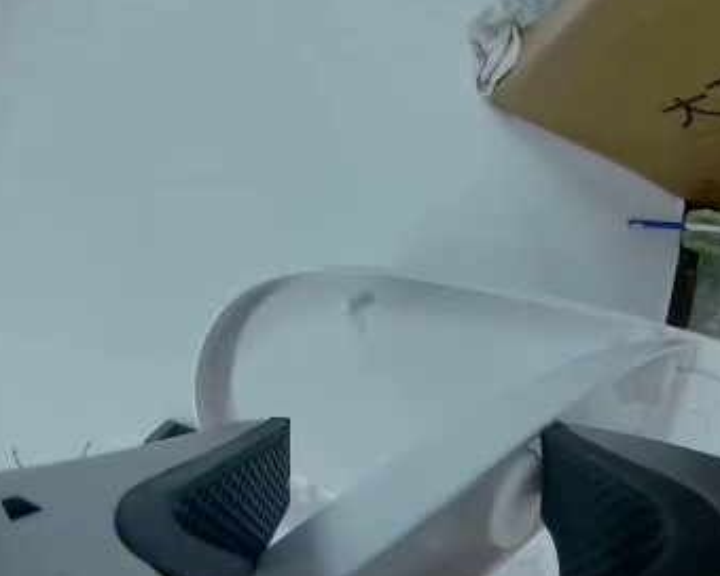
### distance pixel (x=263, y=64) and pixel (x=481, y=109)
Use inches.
My estimate is 15.7 in.

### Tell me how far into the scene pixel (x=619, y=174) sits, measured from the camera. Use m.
The depth is 0.508 m.

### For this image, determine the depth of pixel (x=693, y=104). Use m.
Around 0.248 m.

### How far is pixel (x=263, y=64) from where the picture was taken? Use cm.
It's 49.4 cm away.

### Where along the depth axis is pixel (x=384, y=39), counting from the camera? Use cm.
Looks like 48.8 cm.

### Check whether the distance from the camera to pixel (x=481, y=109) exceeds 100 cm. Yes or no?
no

